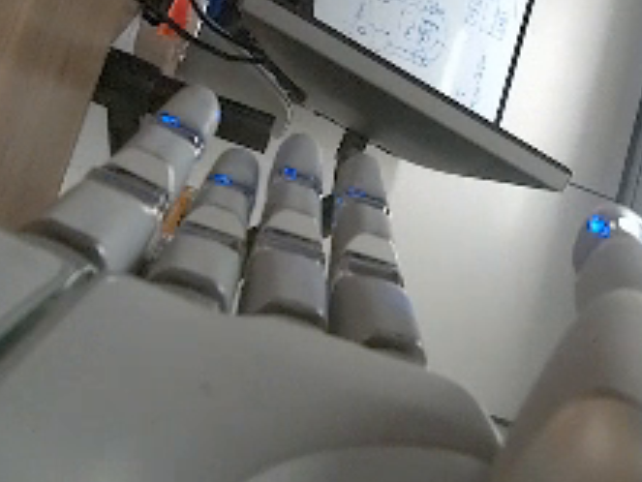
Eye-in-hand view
What depth would a depth sensor at the camera report for the point at (608, 7)? (Unit: meters) Digits only.
Answer:
2.33
Which of these two is further from the camera: the point at (286, 10), the point at (605, 94)?
Answer:
point at (605, 94)
Is the point at (443, 39) nearer than 1m to the camera or not?
Answer:
nope
How far is the point at (605, 94) located from the point at (132, 97)? (Unit: meters) Digits only.
Answer:
2.23
Need the farther of the point at (132, 97) and the point at (480, 210) from the camera.
Answer:
point at (480, 210)
What is the direct line distance between the point at (608, 7) and the point at (454, 181)? (Unit: meters) Digits only.
Answer:
0.91
How far into the scene is the point at (454, 181), counting from the camera? (Unit: meters) Digits only.
Answer:
2.31
Calculate the distance from the point at (443, 39) to the point at (480, 210). (Unit: meters) Digits only.
Answer:
0.63
